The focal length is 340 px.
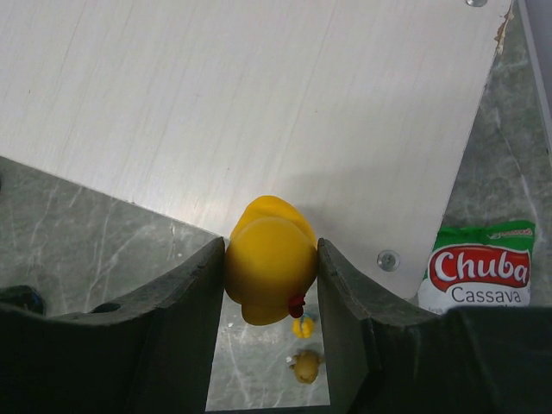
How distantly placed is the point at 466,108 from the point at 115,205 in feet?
1.88

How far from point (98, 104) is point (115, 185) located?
0.184 ft

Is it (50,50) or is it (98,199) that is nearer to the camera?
(50,50)

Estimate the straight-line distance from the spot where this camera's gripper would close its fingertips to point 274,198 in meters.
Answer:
0.03

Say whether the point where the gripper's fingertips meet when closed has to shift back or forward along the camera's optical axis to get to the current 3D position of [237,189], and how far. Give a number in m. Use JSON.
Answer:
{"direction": "forward", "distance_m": 0.055}

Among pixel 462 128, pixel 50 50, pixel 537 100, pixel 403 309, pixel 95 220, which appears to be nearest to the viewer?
pixel 403 309

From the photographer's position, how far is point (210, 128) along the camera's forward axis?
0.690ft

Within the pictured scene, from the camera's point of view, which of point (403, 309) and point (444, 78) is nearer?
point (403, 309)

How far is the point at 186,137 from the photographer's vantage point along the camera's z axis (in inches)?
8.36

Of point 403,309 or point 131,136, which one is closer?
point 403,309

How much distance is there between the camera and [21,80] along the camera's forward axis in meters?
0.23

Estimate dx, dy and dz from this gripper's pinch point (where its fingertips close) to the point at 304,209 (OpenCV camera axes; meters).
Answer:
(0.018, -0.016, 0.048)

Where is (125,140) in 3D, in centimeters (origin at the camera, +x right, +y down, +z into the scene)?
(-10.1, -4.2, 21.8)

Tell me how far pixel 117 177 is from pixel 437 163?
0.638 ft

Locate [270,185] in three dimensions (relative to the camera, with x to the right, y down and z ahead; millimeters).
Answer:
(-7, -12, 202)

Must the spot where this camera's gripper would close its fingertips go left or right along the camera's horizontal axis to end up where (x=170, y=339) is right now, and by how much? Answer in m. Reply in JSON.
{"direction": "left", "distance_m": 0.021}

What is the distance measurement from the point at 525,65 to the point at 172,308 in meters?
0.64

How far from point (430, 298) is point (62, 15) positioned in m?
0.48

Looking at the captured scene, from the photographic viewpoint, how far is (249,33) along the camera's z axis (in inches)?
8.35

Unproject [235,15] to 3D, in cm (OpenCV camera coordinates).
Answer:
(-3.0, -12.1, 21.5)

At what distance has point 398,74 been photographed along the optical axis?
196 millimetres

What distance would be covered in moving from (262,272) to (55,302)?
635mm

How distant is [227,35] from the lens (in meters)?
0.21

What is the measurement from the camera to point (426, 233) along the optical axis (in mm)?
186

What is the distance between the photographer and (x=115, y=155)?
218 mm

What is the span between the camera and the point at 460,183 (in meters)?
0.52

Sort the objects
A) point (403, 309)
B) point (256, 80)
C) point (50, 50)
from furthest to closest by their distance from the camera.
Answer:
point (50, 50), point (256, 80), point (403, 309)
